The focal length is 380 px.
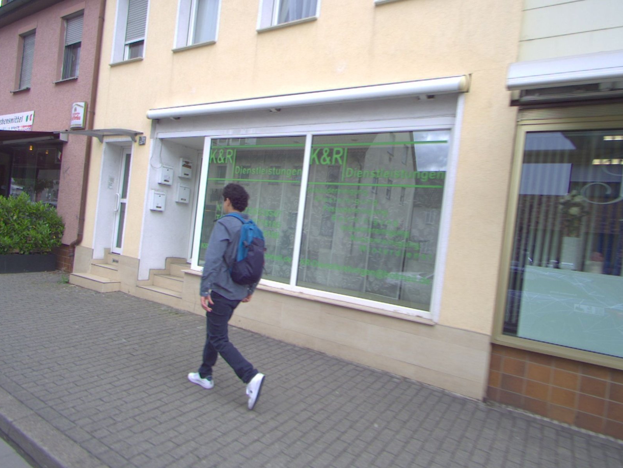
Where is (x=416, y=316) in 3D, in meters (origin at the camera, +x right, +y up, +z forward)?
(1.14, -0.85, 4.09)

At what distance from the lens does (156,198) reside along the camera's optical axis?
21.2ft

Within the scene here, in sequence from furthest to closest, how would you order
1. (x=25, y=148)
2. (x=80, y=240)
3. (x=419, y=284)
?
(x=25, y=148)
(x=80, y=240)
(x=419, y=284)

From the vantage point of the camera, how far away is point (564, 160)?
428cm

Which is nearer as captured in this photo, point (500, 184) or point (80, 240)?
point (500, 184)

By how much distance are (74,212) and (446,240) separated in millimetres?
7290

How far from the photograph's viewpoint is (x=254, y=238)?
3117mm

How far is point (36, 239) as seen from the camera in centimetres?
743

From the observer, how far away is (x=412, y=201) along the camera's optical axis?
16.5ft

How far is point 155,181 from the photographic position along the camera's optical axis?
21.4ft

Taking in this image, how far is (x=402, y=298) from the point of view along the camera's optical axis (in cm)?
499

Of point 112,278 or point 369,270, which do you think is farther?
point 112,278

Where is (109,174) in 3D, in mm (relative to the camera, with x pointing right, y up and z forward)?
(-3777, 1067, 7285)

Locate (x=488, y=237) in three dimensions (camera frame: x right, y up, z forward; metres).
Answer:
(1.71, -0.03, 3.68)

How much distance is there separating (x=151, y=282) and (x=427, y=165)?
4.80 m

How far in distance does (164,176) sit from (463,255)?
16.4ft

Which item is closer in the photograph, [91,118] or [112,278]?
[112,278]

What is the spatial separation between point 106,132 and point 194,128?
2.20 meters

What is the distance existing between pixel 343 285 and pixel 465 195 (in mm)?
2212

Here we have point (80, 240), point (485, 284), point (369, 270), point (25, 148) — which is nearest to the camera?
point (485, 284)

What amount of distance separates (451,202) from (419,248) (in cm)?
57

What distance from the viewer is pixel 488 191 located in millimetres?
3729

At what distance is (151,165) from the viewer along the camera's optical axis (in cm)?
645
